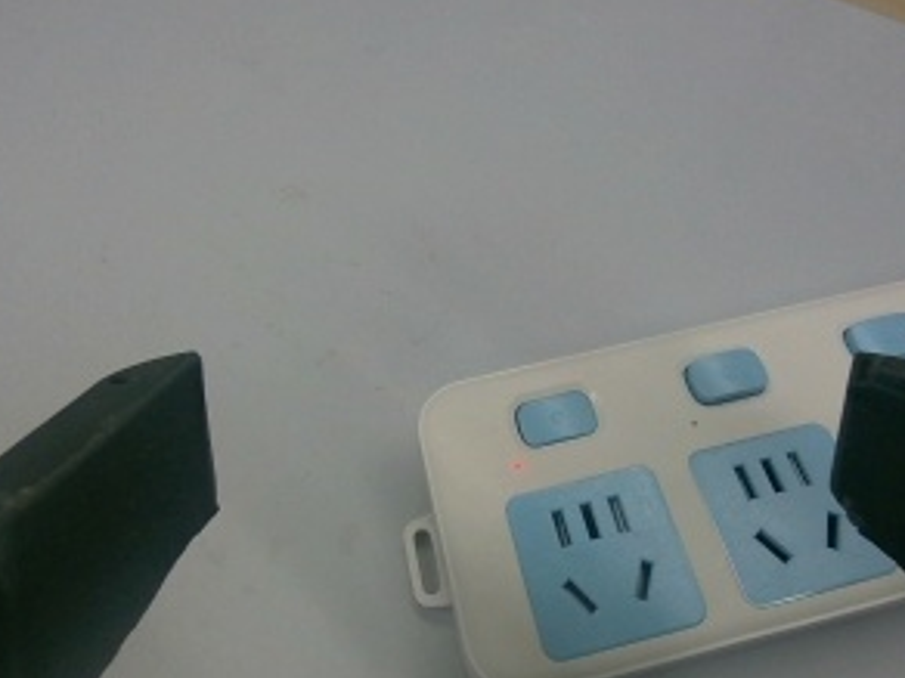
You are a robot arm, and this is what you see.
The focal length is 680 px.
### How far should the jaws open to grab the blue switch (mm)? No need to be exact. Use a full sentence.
The real width of the blue switch is roughly 12 millimetres.

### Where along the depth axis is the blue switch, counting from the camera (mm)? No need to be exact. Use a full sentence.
In this image, the depth of the blue switch is roughly 157 millimetres.

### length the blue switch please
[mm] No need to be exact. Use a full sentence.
Lengthwise, the blue switch comes in at around 18 millimetres.

